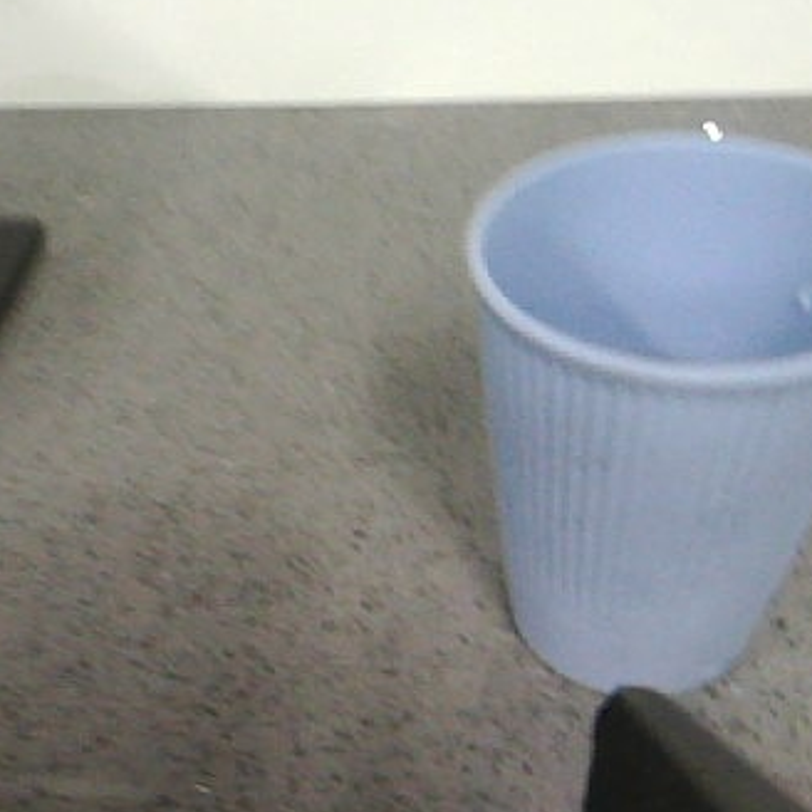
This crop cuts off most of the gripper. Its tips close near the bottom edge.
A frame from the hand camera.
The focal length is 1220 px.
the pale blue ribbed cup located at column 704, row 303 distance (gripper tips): 0.18 m.
